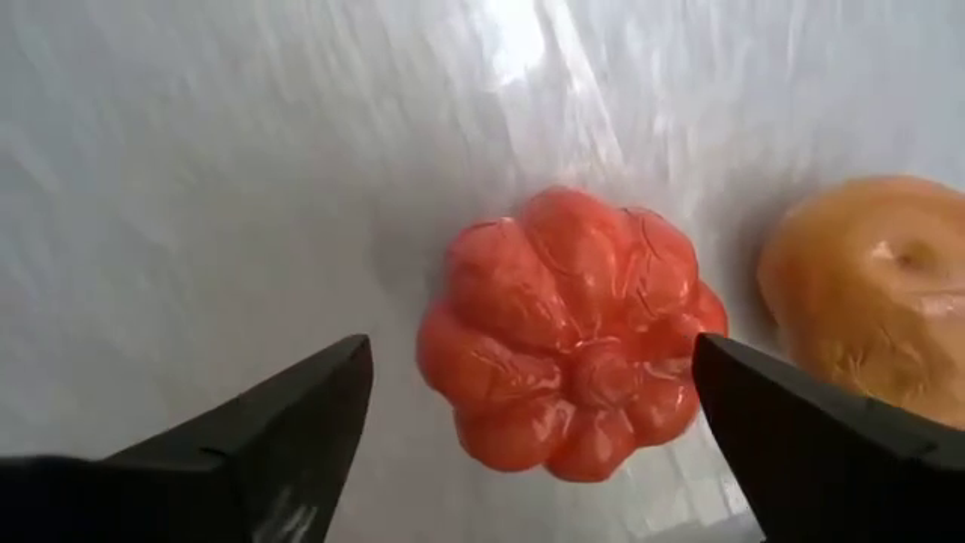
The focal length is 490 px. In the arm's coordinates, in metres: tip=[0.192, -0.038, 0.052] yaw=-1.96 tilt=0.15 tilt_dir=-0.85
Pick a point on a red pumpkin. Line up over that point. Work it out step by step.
Red pumpkin: pixel (566, 332)
Where the gripper would land: (526, 342)
Gap right in the image ≈ 0.010 m
Gap up in the image ≈ 0.003 m
Image right, in the arm's axes = (cos(yaw), sin(yaw)) = (cos(-1.96), sin(-1.96)) = (-0.379, -0.925)
Image up, in the arm's axes = (-sin(yaw), cos(yaw)) = (0.925, -0.379)
Move = gap right × image right + gap up × image up = 0.010 × (-0.379, -0.925) + 0.003 × (0.925, -0.379) = (-0.001, -0.010) m
New position = tip + move = (0.192, -0.038) + (-0.001, -0.010) = (0.191, -0.048) m
Distance to move = √((-0.001)² + (-0.010)²) = 0.010 m
Lined up to begin with (within 0.02 m)? 0.010 < 0.02, so yes
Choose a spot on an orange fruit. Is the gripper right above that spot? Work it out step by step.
Orange fruit: pixel (875, 294)
Where the gripper would land: (526, 342)
Gap right in the image ≈ 0.097 m
Gap up in the image ≈ 0.008 m
Image right, in the arm's axes = (cos(yaw), sin(yaw)) = (cos(-1.96), sin(-1.96)) = (-0.379, -0.925)
Image up, in the arm's axes = (-sin(yaw), cos(yaw)) = (0.925, -0.379)
Move = gap right × image right + gap up × image up = 0.097 × (-0.379, -0.925) + 0.008 × (0.925, -0.379) = (-0.029, -0.093) m
New position = tip + move = (0.192, -0.038) + (-0.029, -0.093) = (0.163, -0.131) m
Distance to move = √((-0.029)² + (-0.093)²) = 0.097 m
Lined up (within 0.02 m)? 0.097 ≥ 0.02, so no
